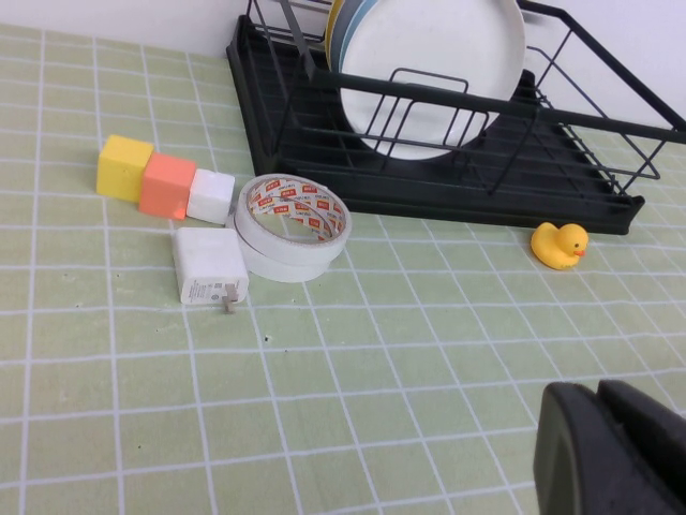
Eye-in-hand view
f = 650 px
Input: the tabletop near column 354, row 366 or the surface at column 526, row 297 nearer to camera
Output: tabletop near column 354, row 366
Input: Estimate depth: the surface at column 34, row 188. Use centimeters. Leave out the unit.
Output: 50.2
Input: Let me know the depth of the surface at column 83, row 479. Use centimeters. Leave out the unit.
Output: 34.9
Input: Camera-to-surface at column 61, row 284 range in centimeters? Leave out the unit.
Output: 44.1
